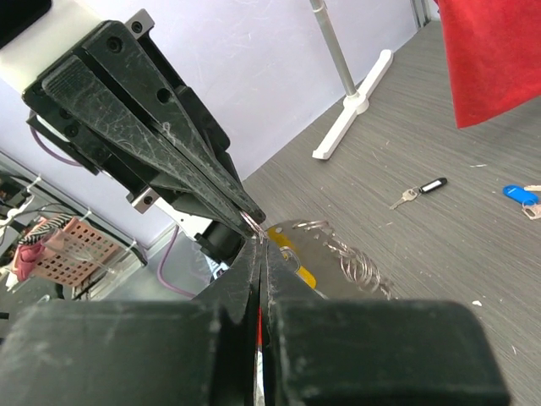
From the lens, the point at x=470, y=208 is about 52 centimetres away.
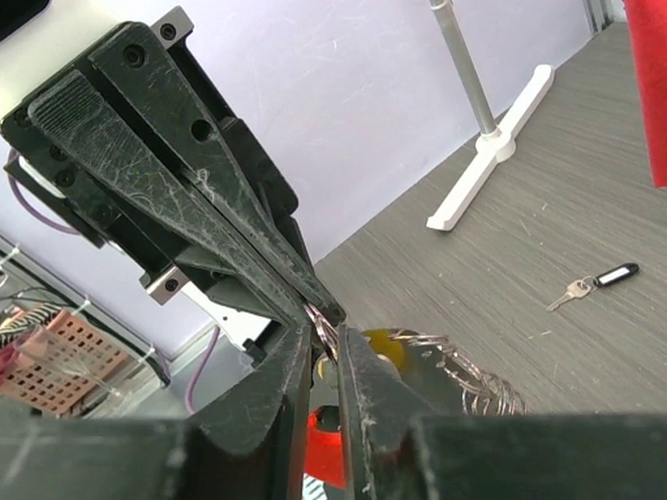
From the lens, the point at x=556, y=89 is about 85 centimetres away.
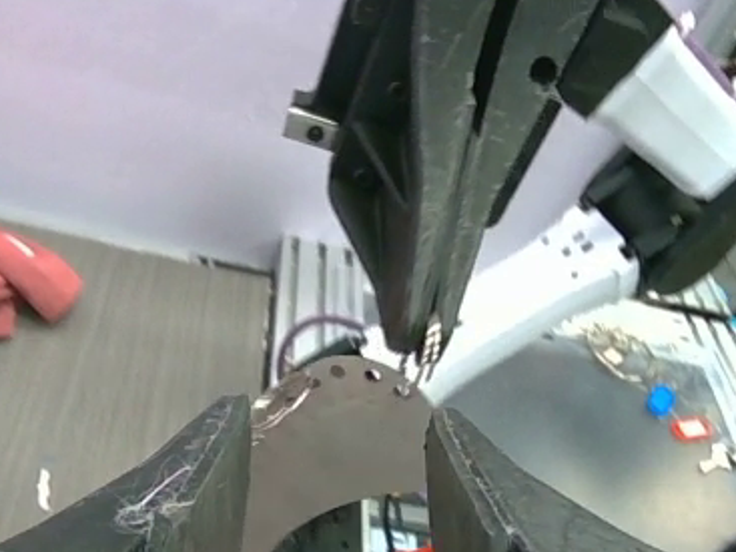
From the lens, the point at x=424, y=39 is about 20 centimetres away.
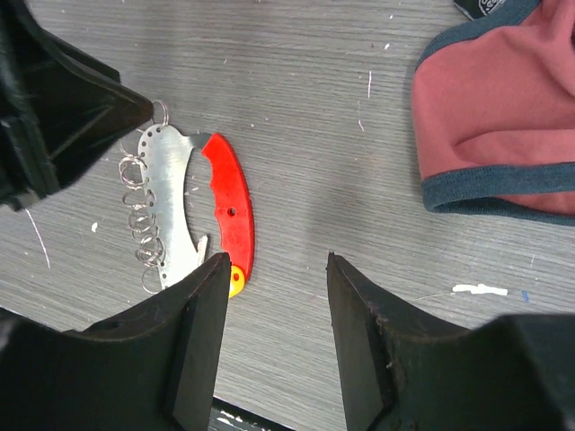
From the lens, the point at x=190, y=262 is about 28 centimetres away.
